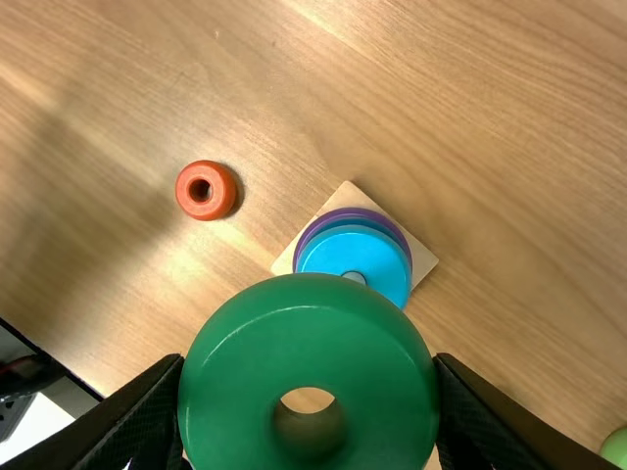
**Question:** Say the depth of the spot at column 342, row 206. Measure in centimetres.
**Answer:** ~25.7 centimetres.

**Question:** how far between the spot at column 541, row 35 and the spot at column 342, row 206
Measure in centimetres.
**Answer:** ~17.4 centimetres.

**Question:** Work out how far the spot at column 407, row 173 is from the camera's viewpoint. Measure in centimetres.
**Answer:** ~27.1 centimetres.

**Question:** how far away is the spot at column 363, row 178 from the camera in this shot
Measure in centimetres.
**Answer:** ~27.5 centimetres.

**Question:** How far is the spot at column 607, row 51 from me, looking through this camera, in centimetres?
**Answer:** ~24.6 centimetres.

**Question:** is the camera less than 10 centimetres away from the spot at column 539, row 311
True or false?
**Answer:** False.

